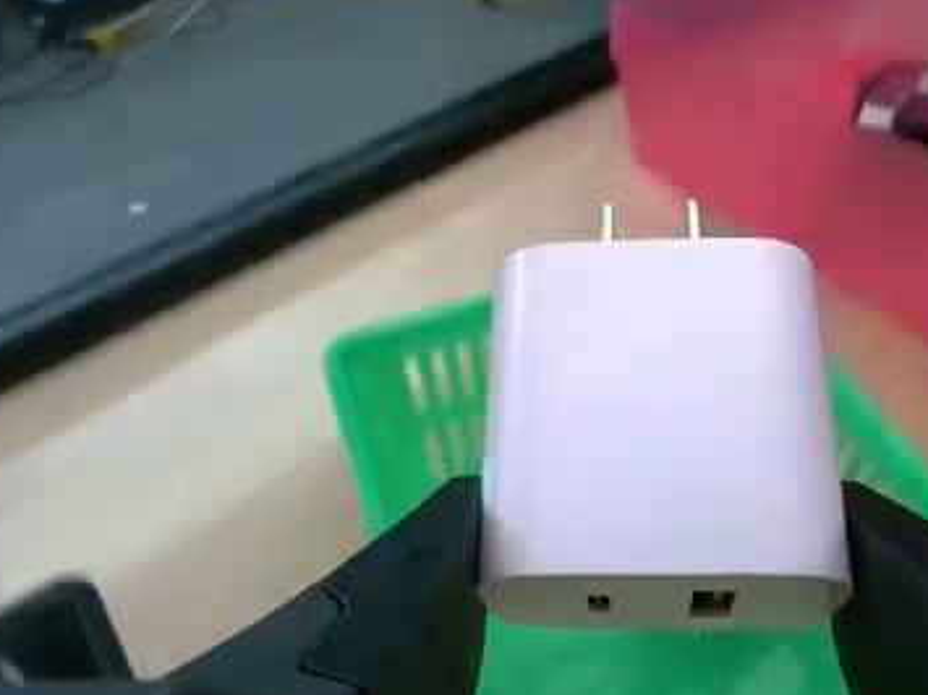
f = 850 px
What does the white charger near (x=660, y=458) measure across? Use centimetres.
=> 3.9
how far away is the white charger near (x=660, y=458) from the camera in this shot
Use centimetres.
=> 9.2
